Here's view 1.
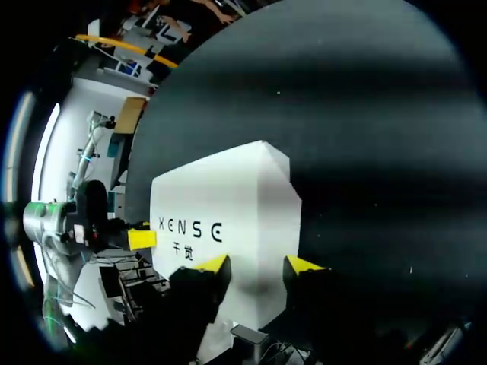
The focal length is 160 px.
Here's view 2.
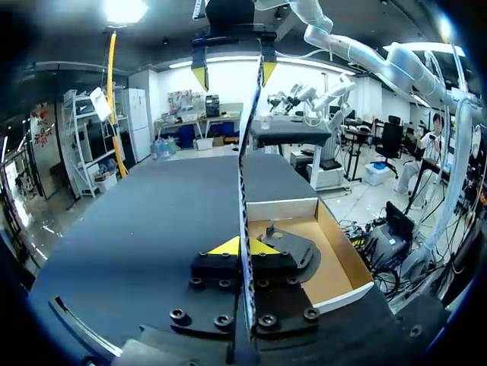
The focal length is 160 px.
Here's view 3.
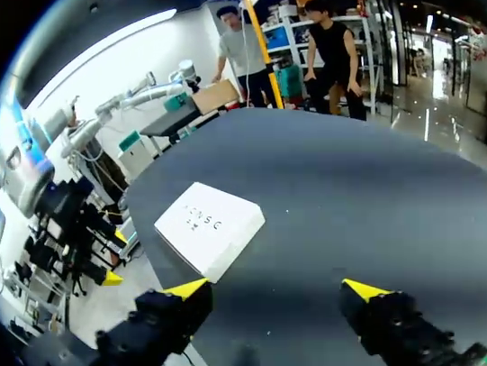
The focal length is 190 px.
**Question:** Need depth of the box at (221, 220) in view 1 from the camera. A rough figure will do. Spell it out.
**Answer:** Eleven centimetres

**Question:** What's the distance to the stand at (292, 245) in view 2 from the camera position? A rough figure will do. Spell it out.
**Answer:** Twenty centimetres

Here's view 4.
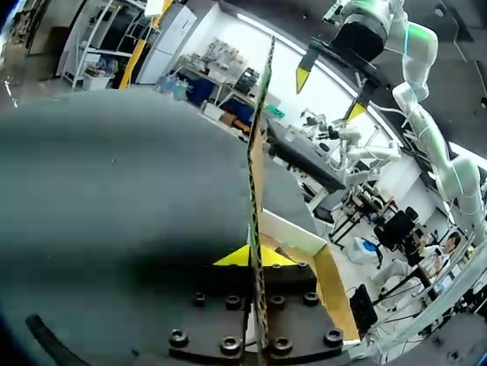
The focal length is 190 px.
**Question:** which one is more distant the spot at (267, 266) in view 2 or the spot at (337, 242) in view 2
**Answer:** The spot at (337, 242) in view 2

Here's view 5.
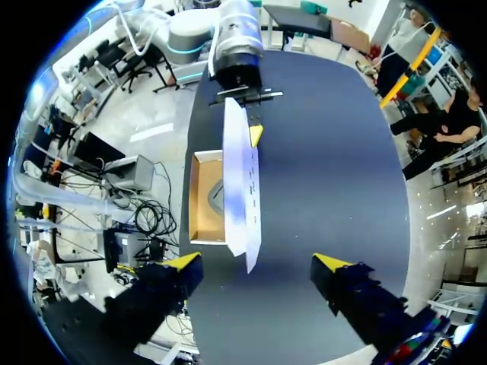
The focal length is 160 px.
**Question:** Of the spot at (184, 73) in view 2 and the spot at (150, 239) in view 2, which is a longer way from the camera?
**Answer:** The spot at (184, 73) in view 2

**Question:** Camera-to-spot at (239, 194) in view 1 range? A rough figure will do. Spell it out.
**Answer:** Eleven centimetres

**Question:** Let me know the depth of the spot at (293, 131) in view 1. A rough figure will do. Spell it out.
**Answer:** Fourteen centimetres

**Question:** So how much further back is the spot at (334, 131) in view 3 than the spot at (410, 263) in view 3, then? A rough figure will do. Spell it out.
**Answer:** Thirty-two centimetres

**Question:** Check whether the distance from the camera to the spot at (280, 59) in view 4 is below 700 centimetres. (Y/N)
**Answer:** Y

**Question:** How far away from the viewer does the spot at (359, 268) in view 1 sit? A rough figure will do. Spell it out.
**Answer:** Nine centimetres

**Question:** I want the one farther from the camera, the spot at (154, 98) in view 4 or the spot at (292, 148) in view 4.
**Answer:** The spot at (292, 148) in view 4

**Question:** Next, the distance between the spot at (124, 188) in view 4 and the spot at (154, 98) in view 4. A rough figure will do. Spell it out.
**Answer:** Forty-six centimetres

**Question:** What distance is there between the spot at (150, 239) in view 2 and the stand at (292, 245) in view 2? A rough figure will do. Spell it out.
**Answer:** Twenty-four centimetres

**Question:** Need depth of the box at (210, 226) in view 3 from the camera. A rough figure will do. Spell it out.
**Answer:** Thirty-one centimetres

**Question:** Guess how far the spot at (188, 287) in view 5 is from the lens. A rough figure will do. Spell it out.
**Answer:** Nine centimetres

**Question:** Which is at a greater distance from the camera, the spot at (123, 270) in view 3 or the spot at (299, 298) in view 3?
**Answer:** The spot at (123, 270) in view 3

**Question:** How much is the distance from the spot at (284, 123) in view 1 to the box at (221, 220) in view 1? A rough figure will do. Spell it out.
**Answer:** Eleven centimetres

